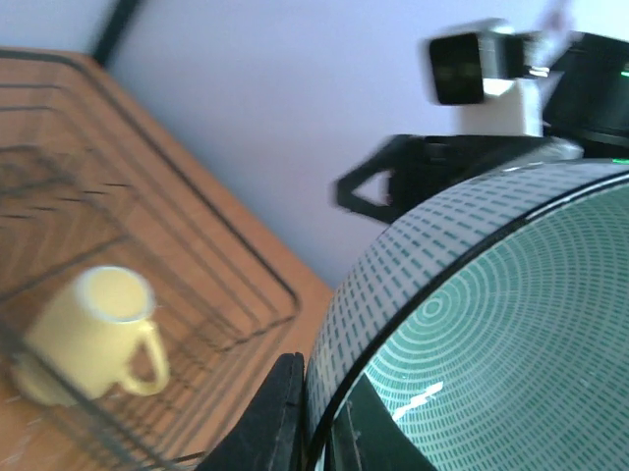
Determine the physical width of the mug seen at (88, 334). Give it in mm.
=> 119 mm
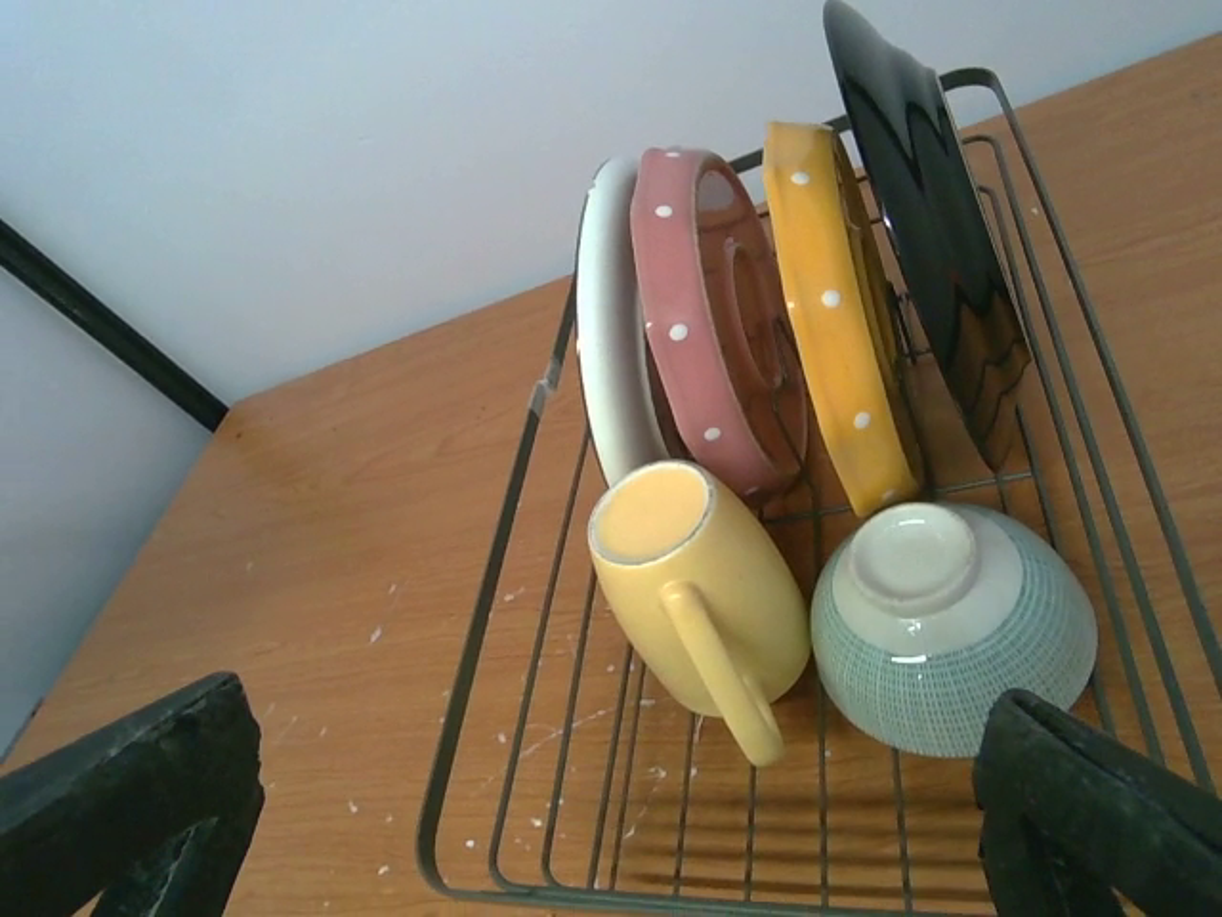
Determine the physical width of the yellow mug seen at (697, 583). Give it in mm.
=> 71 mm
